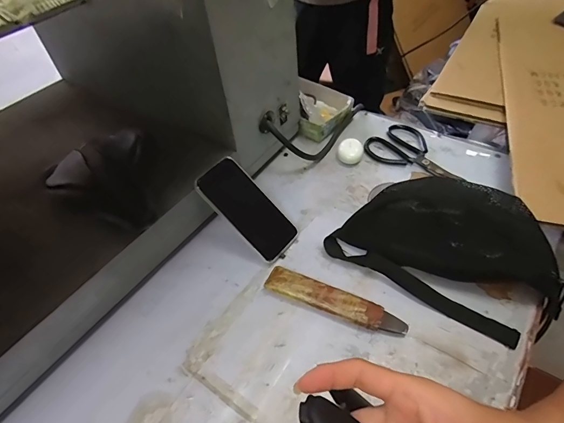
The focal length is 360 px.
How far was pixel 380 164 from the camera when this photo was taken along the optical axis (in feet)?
2.15

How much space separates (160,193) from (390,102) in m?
1.87

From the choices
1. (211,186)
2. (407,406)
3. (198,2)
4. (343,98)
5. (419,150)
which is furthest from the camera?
(343,98)

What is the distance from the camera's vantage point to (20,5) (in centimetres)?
22.4

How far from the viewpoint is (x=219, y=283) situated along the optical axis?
0.52 metres

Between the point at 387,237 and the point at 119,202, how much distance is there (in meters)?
0.38

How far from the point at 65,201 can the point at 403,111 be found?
1.77 metres

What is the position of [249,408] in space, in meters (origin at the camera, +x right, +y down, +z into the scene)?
(-0.036, 0.224, 0.409)

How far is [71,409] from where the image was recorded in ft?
1.40

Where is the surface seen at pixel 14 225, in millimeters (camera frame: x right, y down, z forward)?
(-383, 20, 516)

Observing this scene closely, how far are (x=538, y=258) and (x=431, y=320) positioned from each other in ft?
0.49

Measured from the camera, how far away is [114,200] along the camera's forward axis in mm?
501

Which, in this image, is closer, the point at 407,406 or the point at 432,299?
the point at 407,406

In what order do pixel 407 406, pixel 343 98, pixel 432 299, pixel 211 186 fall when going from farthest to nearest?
pixel 343 98 → pixel 211 186 → pixel 432 299 → pixel 407 406

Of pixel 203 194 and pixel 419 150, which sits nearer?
pixel 203 194

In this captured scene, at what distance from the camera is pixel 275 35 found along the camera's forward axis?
54.3 cm

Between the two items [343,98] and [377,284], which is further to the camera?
[343,98]

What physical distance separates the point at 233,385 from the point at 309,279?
6.42 inches

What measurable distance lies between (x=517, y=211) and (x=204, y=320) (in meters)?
0.44

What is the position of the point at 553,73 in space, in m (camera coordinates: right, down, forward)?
(0.516, -0.263, 0.684)

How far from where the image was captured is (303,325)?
1.527 ft

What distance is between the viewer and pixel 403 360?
1.396ft

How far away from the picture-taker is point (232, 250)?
1.789 feet
